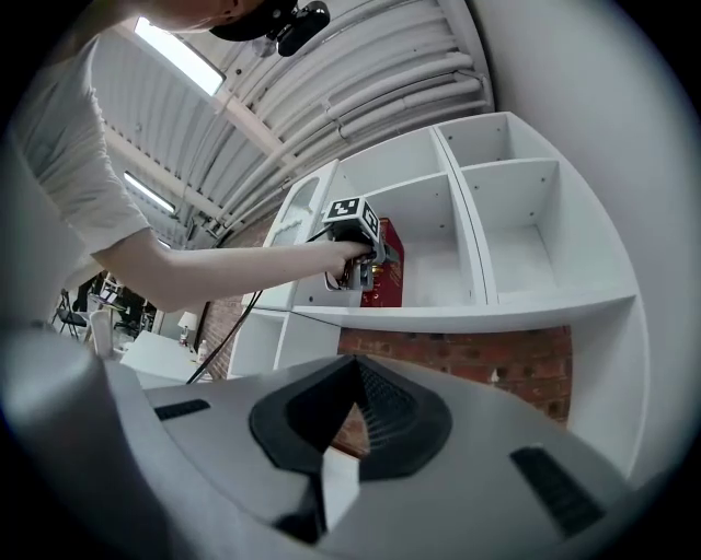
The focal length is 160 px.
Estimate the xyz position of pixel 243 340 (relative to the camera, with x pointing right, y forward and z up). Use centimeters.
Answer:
(-38.9, 50.2, -22.8)

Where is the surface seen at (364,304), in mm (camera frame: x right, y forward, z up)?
(24, 367, -63)

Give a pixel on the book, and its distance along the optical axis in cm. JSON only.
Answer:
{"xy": [387, 269], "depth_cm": 40.5}

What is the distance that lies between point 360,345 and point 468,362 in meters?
0.359

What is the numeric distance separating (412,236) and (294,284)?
0.408 meters

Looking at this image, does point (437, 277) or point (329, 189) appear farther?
point (329, 189)

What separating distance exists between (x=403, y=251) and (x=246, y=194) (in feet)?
6.919

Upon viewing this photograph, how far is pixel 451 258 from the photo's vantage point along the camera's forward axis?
471 millimetres

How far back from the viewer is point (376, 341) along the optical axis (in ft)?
1.833

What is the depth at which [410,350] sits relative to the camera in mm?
487

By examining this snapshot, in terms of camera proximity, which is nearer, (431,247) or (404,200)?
(404,200)

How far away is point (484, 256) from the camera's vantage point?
215mm

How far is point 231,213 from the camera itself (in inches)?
80.64

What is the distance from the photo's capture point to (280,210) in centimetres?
70.2

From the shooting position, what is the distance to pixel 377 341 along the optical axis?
55.6cm

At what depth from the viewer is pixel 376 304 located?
1.175 ft

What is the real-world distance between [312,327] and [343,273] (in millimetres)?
234

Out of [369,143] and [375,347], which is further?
[369,143]
